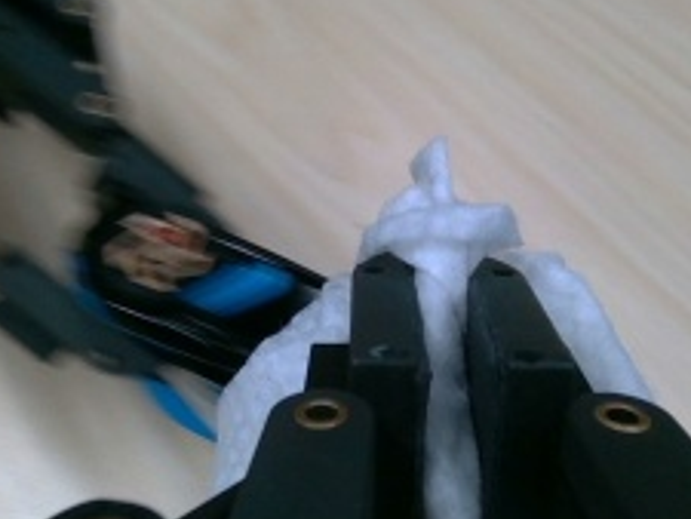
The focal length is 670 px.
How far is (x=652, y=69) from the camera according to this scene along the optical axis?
10.02 inches

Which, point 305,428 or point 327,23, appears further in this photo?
point 327,23

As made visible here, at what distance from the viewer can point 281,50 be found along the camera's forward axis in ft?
0.844

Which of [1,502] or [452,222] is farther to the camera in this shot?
[1,502]

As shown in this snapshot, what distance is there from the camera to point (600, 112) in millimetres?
241

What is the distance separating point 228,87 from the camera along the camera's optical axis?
24.6 cm

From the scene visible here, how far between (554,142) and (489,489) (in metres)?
0.179

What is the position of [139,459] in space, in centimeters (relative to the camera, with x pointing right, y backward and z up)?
(-5.2, -17.1, -5.1)

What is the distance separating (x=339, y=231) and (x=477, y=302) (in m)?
0.125

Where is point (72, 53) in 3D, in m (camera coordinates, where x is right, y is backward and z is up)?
(-0.060, -0.148, 0.045)

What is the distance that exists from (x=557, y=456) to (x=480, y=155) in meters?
0.167

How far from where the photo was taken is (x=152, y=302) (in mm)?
133

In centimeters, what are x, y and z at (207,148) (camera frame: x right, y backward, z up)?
(-4.7, -22.9, 3.8)

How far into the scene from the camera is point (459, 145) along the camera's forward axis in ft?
0.757

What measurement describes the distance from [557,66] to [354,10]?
84 mm

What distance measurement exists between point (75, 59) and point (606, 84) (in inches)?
7.45

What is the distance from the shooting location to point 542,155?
0.750 feet

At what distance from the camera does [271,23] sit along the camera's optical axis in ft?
0.874

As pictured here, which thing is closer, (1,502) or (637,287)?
(1,502)

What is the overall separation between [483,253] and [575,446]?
0.144 ft

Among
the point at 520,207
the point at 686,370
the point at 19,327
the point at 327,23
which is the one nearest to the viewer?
the point at 19,327

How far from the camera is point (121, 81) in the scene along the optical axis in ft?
0.811

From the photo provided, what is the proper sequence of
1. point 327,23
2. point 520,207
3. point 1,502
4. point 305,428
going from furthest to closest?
point 327,23 > point 520,207 > point 1,502 > point 305,428
